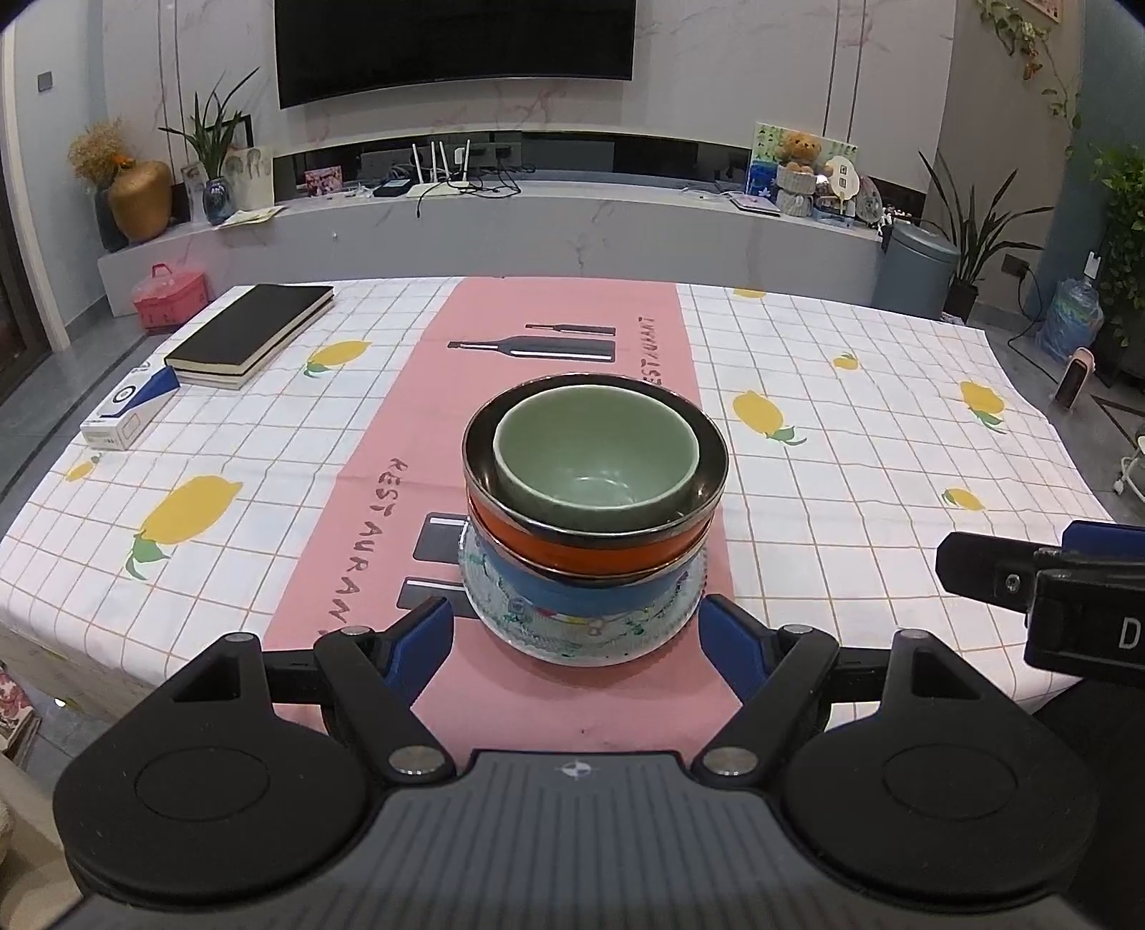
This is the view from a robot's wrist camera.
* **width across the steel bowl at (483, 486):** 13 centimetres
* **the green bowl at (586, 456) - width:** 10 centimetres
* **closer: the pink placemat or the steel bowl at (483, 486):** the steel bowl
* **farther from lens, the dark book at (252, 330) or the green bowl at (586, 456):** the dark book
